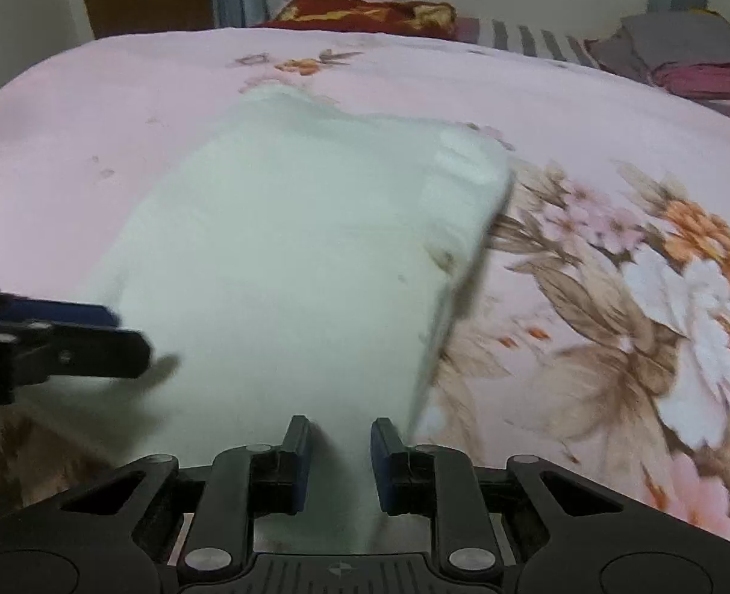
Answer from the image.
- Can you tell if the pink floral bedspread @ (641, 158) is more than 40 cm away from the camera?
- nope
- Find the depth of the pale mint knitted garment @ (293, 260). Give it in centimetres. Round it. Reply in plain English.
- The pale mint knitted garment @ (293, 260) sits 18 cm from the camera.
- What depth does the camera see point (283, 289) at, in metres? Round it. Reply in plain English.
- From the lens, point (283, 289) is about 0.17 m away.
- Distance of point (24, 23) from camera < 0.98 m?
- nope
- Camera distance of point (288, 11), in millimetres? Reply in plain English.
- Relative to the camera, point (288, 11) sits at a depth of 1261 mm.
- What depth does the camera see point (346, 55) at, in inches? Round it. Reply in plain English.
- Looking through the camera, point (346, 55) is about 16 in away.
